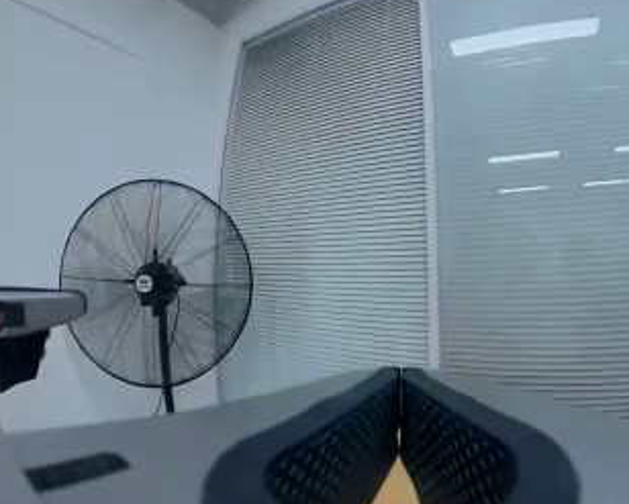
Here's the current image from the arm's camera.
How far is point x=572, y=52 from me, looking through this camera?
It's about 636 mm away.
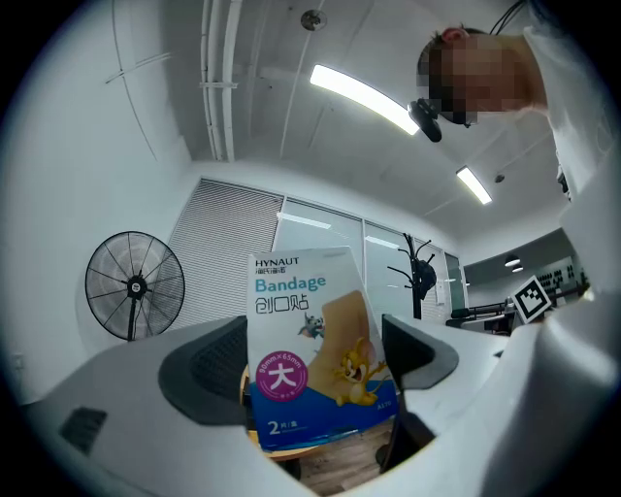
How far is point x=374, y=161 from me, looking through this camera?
It's about 2063 mm away.
